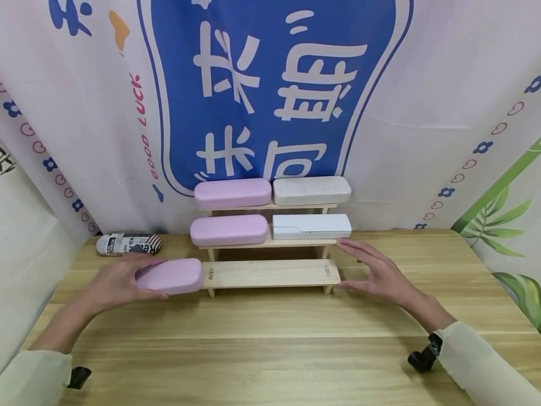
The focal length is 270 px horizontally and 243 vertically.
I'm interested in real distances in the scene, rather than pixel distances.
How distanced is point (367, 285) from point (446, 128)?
0.350 m

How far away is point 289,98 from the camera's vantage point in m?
0.431

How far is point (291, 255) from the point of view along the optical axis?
70.4cm

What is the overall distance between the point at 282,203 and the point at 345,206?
0.181m

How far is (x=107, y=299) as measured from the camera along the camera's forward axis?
413 millimetres

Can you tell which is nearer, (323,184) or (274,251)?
(323,184)

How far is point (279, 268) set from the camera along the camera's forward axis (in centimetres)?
59.7

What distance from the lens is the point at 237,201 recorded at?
557 mm

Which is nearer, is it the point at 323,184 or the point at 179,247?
the point at 323,184

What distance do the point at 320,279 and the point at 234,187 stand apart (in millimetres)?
281

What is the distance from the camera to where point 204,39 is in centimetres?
39.8

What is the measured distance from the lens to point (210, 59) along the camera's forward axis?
41.8cm

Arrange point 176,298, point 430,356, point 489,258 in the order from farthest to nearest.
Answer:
point 489,258
point 176,298
point 430,356

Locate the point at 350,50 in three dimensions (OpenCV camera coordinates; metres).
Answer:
(0.114, -0.241, 0.396)

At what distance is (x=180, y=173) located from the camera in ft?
1.832

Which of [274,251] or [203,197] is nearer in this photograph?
[203,197]

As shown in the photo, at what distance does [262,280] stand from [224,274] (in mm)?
83

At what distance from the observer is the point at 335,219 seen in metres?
0.584

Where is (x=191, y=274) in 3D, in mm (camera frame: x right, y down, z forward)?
(-143, 145, 483)

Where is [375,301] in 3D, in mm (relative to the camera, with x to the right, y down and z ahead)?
(224, 235, 595)

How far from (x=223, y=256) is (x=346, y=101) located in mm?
475

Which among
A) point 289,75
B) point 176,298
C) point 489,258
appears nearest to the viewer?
point 289,75

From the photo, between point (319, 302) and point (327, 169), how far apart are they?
1.054 feet
